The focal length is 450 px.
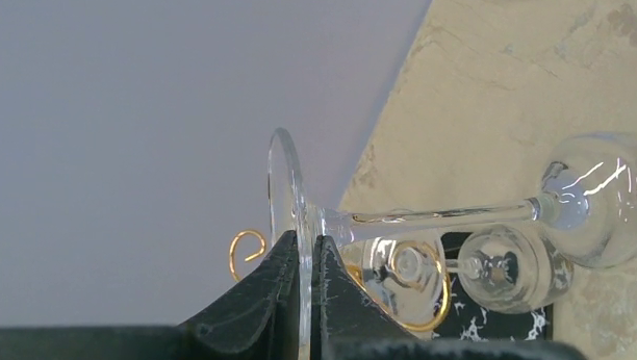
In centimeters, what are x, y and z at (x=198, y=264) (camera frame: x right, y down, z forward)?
(-18.2, 12.8, 68.7)

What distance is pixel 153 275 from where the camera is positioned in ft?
2.145

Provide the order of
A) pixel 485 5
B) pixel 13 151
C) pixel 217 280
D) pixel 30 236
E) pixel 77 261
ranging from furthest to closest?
pixel 217 280
pixel 485 5
pixel 77 261
pixel 30 236
pixel 13 151

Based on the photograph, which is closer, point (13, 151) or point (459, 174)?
point (13, 151)

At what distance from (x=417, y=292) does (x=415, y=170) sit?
0.408 metres

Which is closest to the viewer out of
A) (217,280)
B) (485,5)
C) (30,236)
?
(30,236)

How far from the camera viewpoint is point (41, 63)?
19.17 inches

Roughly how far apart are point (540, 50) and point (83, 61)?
0.548 meters

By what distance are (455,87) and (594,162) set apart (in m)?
0.489

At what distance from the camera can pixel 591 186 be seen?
173mm

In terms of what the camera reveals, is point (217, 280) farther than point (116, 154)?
Yes

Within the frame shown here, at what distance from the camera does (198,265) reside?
687 mm

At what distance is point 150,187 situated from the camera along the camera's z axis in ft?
1.971

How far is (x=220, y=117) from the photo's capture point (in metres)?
0.612

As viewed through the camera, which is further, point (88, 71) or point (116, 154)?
point (116, 154)

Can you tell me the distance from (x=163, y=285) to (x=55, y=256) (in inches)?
6.03

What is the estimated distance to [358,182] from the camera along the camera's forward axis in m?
0.748

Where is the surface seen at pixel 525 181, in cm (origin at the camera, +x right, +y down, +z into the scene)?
(24.9, 0.2, 52.8)

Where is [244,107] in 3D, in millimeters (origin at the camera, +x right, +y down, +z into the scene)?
(-103, -101, 625)

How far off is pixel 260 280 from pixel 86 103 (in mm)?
505

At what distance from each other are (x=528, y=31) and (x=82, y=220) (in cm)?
62.2

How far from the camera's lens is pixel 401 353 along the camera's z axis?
0.108ft

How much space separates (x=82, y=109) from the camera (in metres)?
0.523
